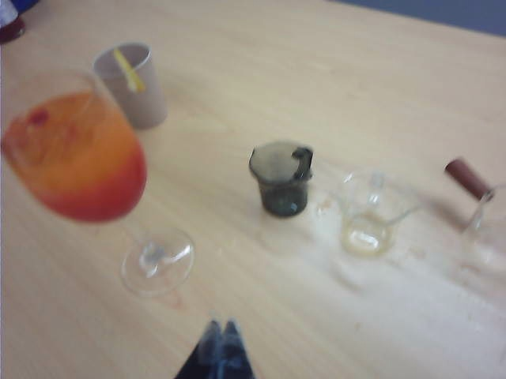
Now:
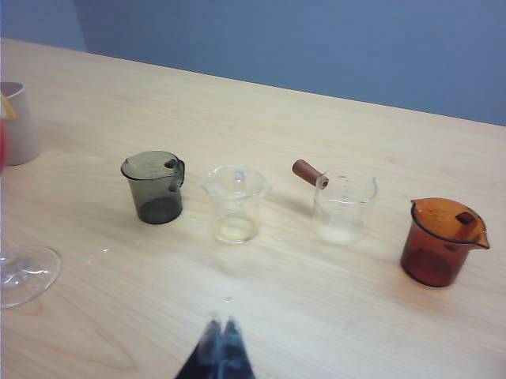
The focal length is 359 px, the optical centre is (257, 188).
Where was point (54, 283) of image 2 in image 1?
[189, 275]
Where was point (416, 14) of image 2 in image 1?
out of view
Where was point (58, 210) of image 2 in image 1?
[189, 188]
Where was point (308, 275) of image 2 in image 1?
[451, 312]
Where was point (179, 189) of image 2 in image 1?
[306, 184]
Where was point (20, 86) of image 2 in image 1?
[146, 50]
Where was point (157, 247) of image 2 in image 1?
[282, 247]
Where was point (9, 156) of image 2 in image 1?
[141, 121]
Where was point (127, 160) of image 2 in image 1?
[255, 151]
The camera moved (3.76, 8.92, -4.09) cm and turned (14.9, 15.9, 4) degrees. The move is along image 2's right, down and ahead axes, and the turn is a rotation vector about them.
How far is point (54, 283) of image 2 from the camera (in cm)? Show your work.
In image 1: (189, 275)
Lens distortion: small
With the camera's turn undone = (189, 275) rotated by (-14.9, -15.9, -4) degrees = (73, 409)
Shift in y = 409 - 283 = 126 px
Pixels from centre = 409 - 188 = 221 px
Depth = (focal length * move down - pixels from centre * move ahead) / shift = (359 * 8.92 - 221 * (-4.09)) / 126 = (3202.28 - (-903.89)) / 126 = 4106.17 / 126 = 32.6 cm
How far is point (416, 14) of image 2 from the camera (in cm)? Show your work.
In image 1: out of view, so can't triangulate
Estimated depth ≈ 57.5 cm
